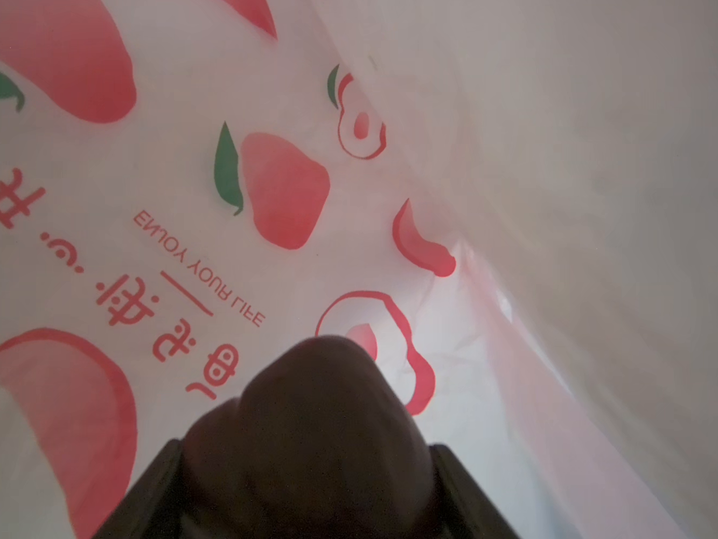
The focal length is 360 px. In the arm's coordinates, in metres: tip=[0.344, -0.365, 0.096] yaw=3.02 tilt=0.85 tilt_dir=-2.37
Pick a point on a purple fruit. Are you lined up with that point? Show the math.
Purple fruit: pixel (306, 440)
Where the gripper would land, going straight down: (307, 468)
Gap right in the image ≈ -0.014 m
Gap up in the image ≈ 0.012 m
Image right, in the arm's axes = (cos(yaw), sin(yaw)) = (cos(3.02), sin(3.02)) = (-0.993, 0.121)
Image up, in the arm's axes = (-sin(yaw), cos(yaw)) = (-0.121, -0.993)
Move = gap right × image right + gap up × image up = -0.014 × (-0.993, 0.121) + 0.012 × (-0.121, -0.993) = (0.012, -0.014) m
Target = tip + move = (0.344, -0.365) + (0.012, -0.014) = (0.356, -0.379) m
Distance to move = √(0.012² + (-0.014)²) = 0.018 m
Lined up (within 0.02 m)? 0.018 < 0.02, so yes
